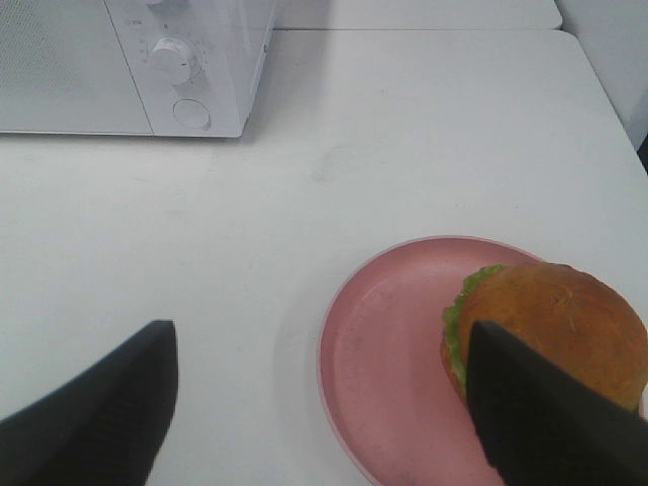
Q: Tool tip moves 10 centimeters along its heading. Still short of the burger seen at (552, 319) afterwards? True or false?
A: true
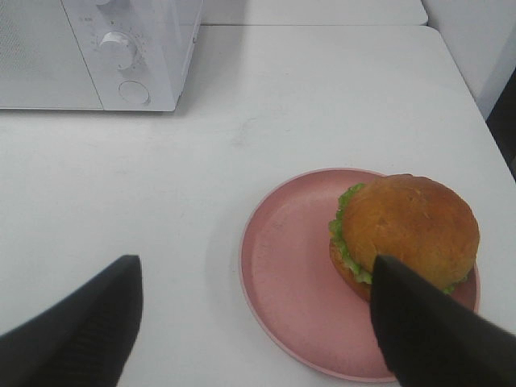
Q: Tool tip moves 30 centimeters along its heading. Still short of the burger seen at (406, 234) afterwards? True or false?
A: false
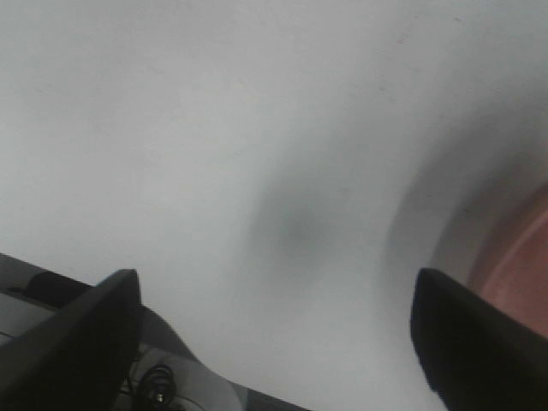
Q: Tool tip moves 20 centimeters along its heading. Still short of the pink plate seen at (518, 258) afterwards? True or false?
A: false
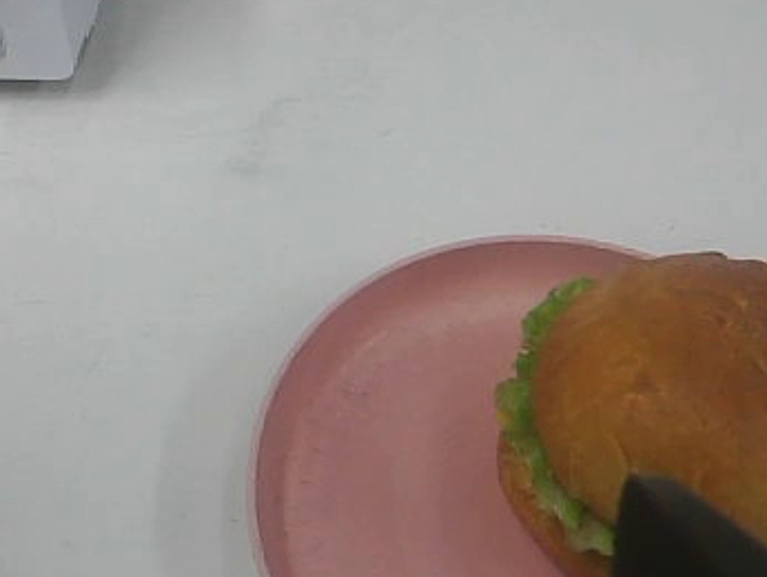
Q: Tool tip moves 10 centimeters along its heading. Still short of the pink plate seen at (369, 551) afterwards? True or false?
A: true
